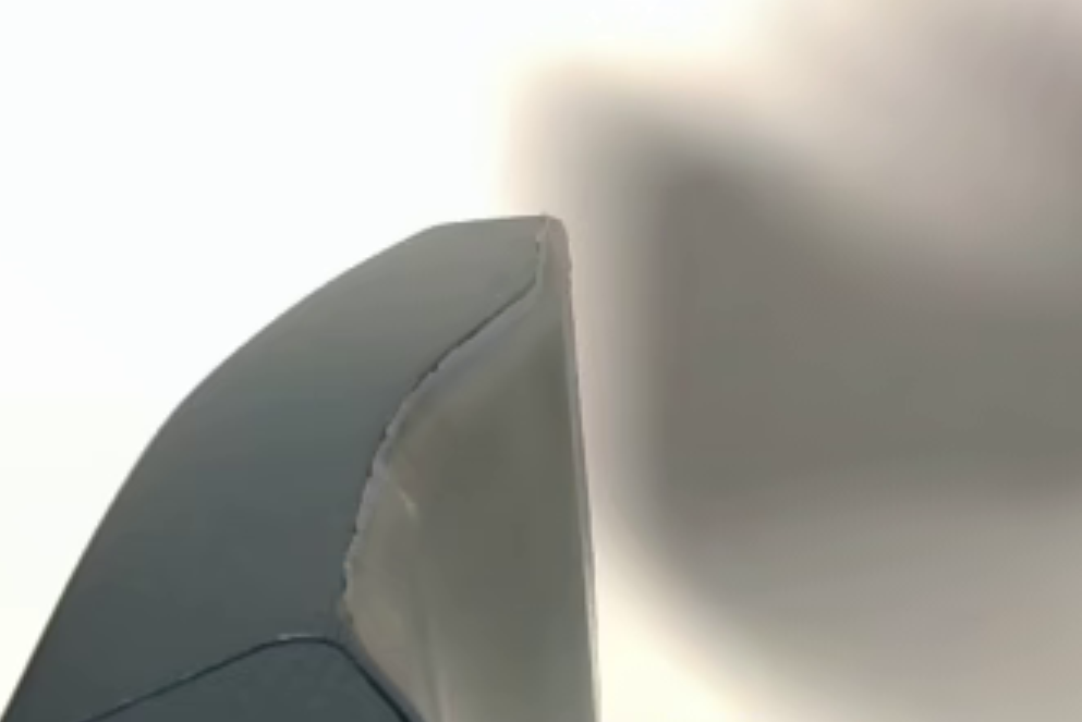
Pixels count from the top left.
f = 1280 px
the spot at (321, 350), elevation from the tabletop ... 11.0 centimetres
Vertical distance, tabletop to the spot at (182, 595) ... 13.4 centimetres
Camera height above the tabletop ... 18.7 centimetres
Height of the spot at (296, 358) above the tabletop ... 11.1 centimetres
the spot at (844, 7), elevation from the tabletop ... 0.0 centimetres
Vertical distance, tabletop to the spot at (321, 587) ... 13.2 centimetres
